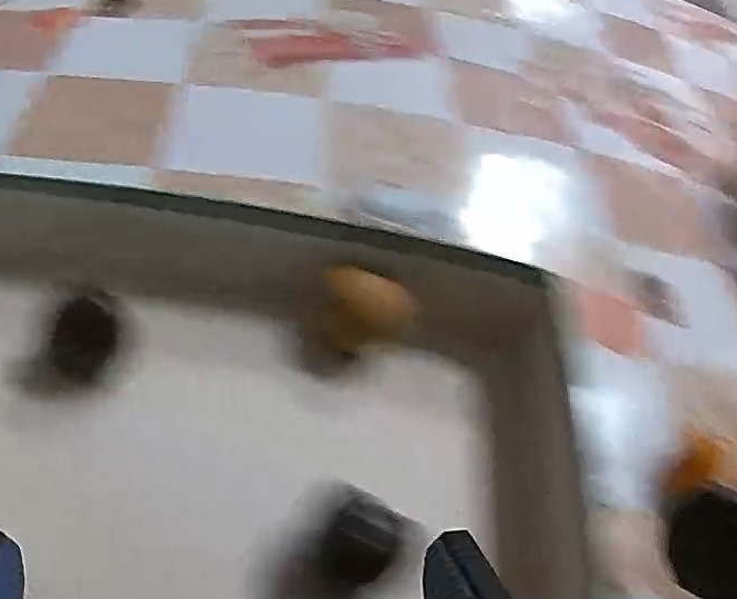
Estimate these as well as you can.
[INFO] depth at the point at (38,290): 203 millimeters
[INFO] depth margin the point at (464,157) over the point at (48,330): 108 millimeters
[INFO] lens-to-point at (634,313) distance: 266 millimeters
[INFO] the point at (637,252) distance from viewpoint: 291 millimeters
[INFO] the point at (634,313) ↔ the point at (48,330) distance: 220 millimeters
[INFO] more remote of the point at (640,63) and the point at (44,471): the point at (640,63)
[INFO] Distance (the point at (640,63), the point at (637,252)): 209 millimeters
